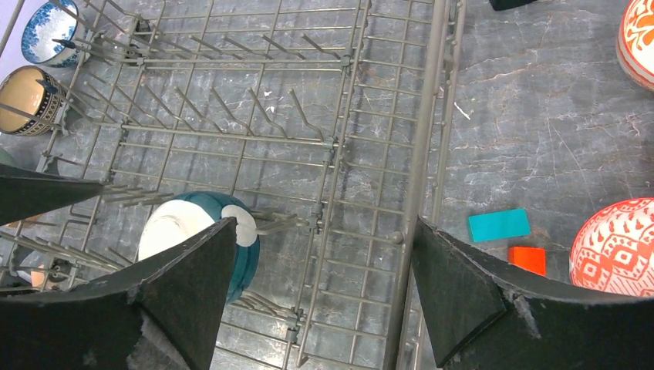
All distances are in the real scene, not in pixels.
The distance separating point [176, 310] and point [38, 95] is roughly 60 centimeters.
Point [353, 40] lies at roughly 43 centimeters from the camera.
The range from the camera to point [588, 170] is 32 centimeters.
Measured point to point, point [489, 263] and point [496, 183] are 28 centimeters apart.
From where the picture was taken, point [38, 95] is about 50 centimeters away.
